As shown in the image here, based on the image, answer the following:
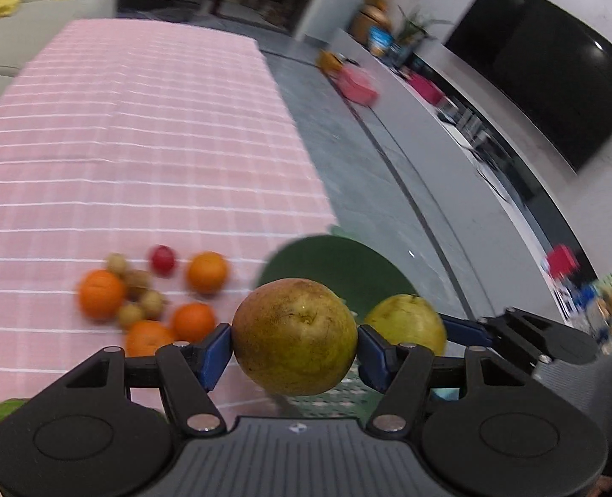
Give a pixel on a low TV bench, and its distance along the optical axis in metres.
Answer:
[444, 178], 1.547 metres

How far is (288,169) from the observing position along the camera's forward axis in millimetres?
489

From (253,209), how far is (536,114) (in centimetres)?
156.7

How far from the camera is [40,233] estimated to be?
0.249 metres

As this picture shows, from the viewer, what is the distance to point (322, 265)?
328 mm

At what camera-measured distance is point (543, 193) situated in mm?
1321

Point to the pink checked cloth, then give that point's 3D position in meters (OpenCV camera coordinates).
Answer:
(126,142), at (-0.252, -0.151, 0.376)

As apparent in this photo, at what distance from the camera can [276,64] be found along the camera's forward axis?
1921mm

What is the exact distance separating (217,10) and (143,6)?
0.673 m

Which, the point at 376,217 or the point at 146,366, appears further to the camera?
the point at 376,217

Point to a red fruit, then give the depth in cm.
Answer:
[162, 260], 28.4 cm

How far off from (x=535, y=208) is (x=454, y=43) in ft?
3.748

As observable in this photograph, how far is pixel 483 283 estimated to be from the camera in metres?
1.334

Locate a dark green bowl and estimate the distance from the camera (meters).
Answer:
[338,265], 0.333 meters

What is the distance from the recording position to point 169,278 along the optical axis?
0.977 ft

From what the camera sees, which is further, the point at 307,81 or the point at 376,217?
the point at 307,81

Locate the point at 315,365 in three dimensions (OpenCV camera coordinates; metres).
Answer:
(0.004, 0.042, 0.107)

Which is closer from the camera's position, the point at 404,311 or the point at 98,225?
the point at 404,311

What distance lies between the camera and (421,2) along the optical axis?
70.54 inches

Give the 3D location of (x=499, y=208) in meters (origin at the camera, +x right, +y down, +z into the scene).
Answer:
(0.899, -0.188, 1.256)

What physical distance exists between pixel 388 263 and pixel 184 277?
0.698 ft

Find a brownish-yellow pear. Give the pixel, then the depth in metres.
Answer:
(295, 324), 0.109 metres
